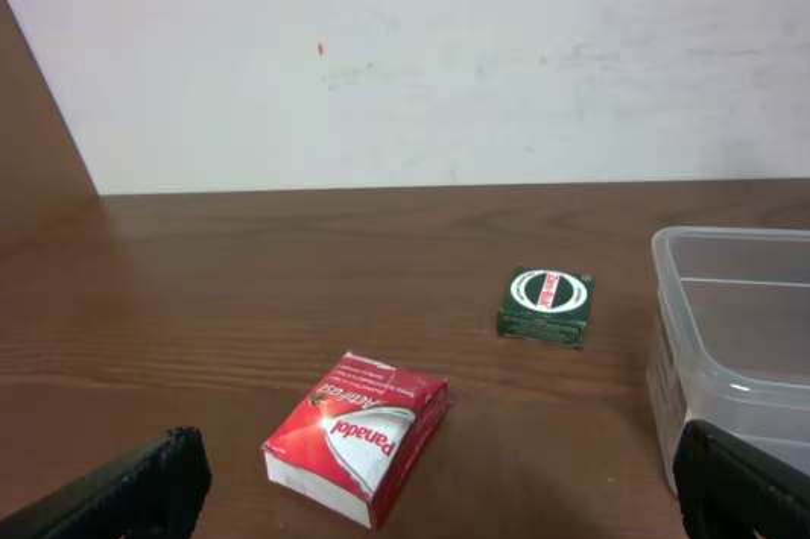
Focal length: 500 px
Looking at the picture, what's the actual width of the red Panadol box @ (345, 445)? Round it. 7 cm
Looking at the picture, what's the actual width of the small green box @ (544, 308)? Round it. 6 cm
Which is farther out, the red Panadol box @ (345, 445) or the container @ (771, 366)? the container
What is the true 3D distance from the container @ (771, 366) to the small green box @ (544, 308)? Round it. 15 cm
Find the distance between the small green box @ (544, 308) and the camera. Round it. 35 cm
